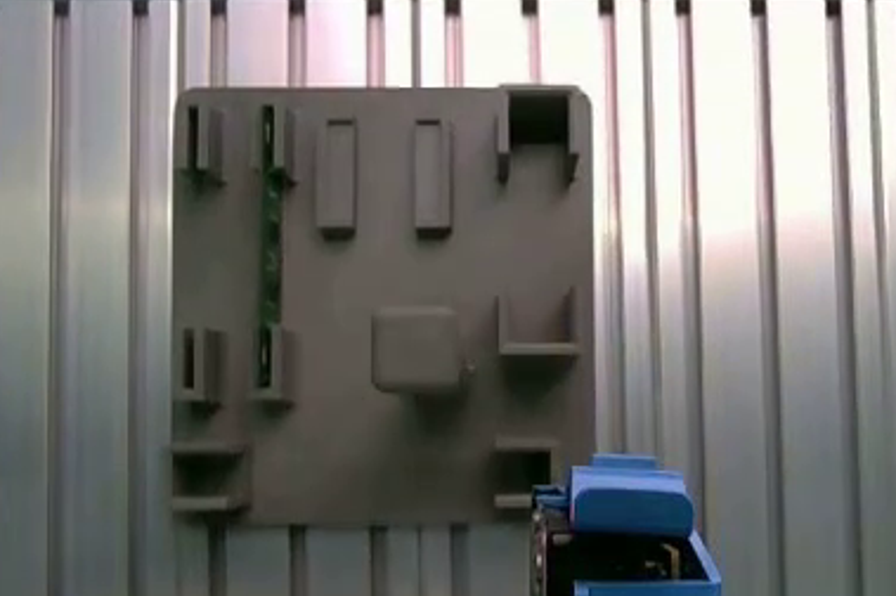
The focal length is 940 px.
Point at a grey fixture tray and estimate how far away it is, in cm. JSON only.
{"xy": [386, 244], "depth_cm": 45.8}
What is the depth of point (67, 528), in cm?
45.5
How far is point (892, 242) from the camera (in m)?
0.479
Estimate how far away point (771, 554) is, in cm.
46.9
